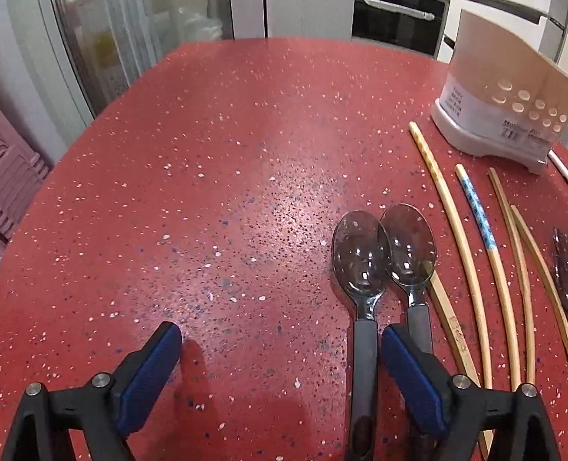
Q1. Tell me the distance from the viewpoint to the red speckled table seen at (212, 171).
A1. 18.8 cm.

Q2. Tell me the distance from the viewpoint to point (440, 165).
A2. 19.5 cm.

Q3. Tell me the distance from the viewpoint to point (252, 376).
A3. 10.9 cm.

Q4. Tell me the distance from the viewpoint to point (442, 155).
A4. 20.4 cm.

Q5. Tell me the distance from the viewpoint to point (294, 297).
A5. 13.2 cm.

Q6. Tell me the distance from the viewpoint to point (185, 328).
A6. 12.2 cm.

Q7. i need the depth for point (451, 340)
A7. 11.2 cm.

